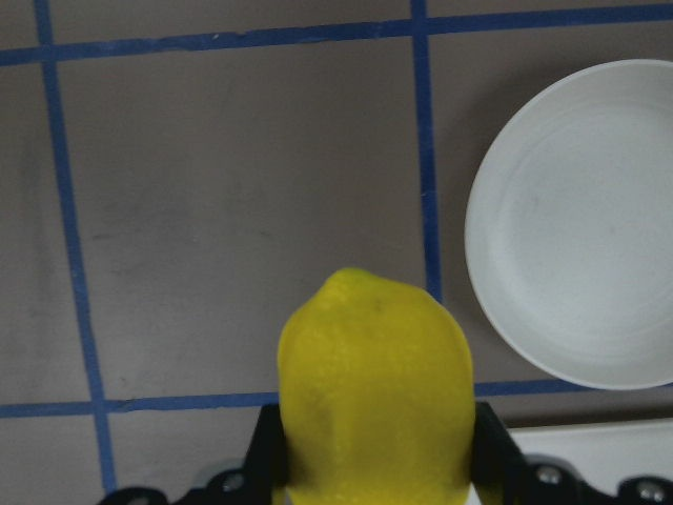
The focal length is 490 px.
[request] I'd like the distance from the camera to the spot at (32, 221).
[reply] 32.8 cm
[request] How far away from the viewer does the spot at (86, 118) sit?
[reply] 31.7 cm
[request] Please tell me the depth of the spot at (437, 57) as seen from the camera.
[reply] 30.6 cm
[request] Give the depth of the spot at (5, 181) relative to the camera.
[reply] 32.4 cm
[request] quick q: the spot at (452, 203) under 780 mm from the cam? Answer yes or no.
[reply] yes
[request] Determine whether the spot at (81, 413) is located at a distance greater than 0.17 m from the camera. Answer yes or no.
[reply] yes
